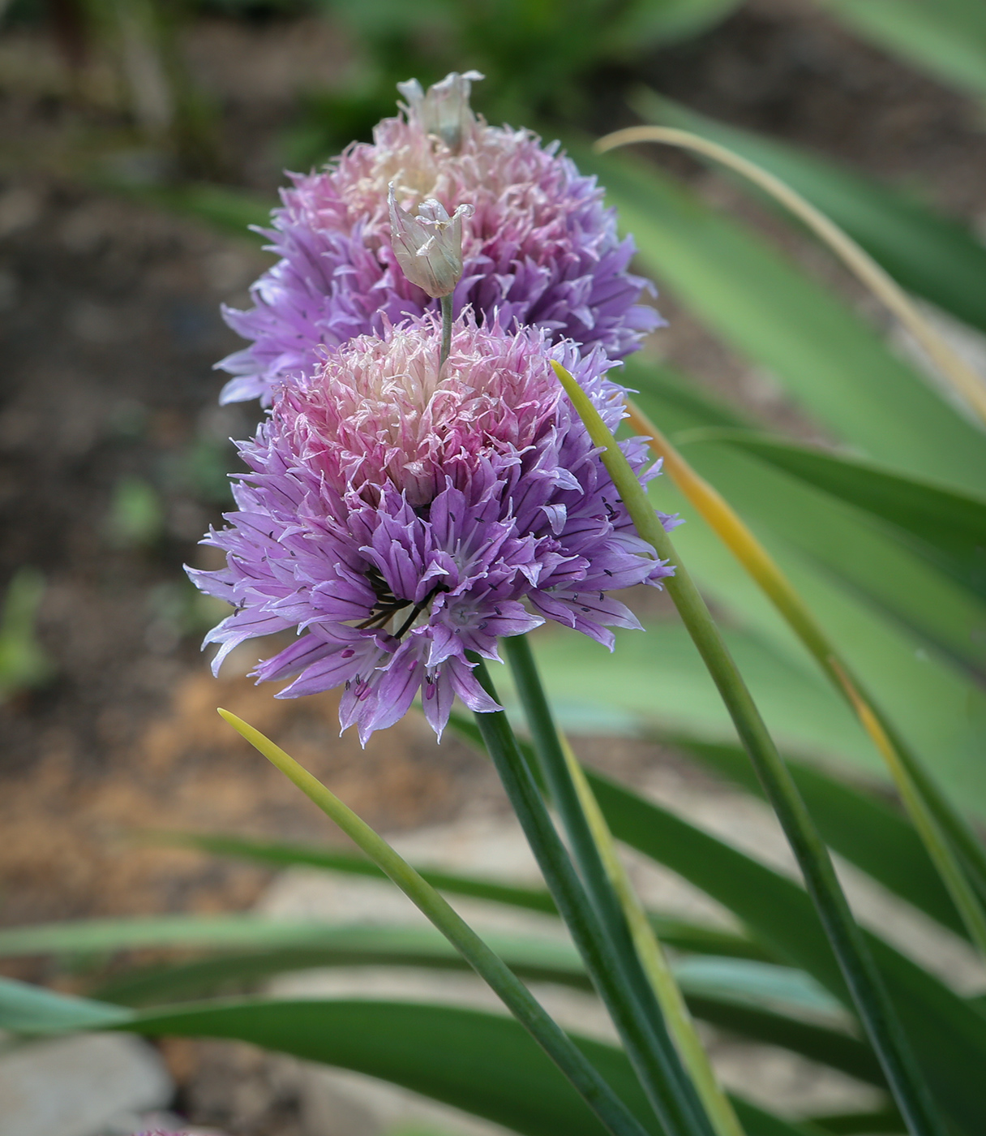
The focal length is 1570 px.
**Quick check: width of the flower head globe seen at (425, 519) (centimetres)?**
around 3.6 cm

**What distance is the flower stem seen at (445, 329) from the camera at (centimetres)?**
around 11.7 cm

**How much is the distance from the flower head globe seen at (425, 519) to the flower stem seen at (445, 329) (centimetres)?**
around 1.4 cm

